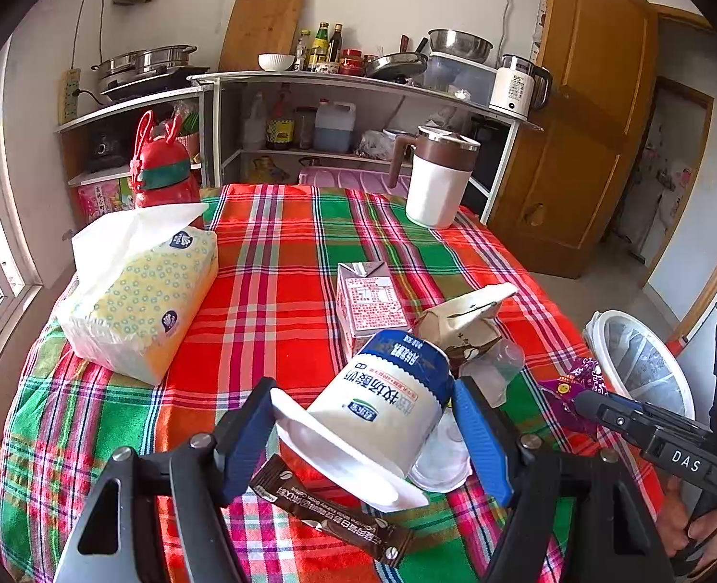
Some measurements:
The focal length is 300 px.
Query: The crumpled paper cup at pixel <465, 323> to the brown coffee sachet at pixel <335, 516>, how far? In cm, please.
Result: I get 15.2 centimeters.
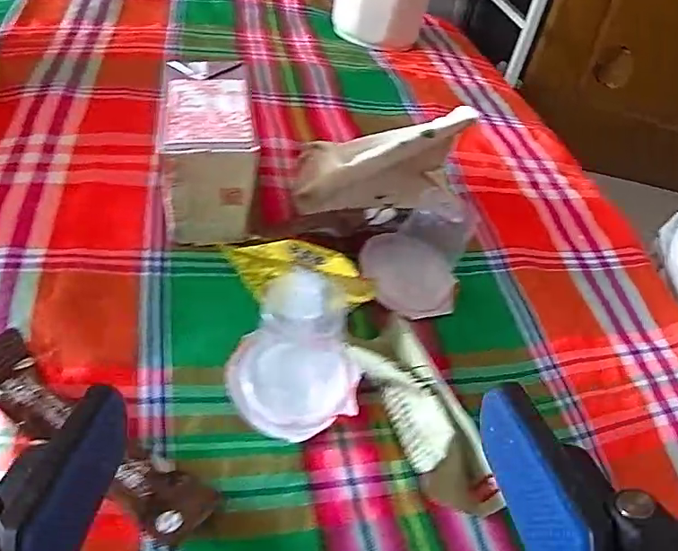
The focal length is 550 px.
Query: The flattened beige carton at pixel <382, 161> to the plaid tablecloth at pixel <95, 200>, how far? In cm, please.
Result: I get 13.0 centimeters.
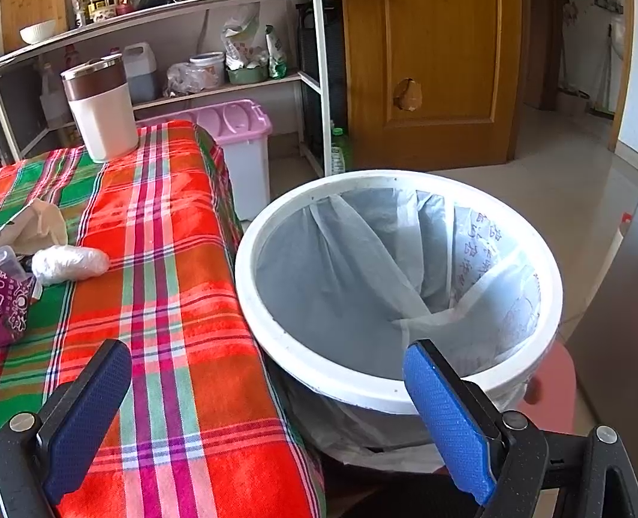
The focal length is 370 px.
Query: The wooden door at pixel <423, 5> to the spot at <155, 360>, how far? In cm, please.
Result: I get 131.3 centimeters.
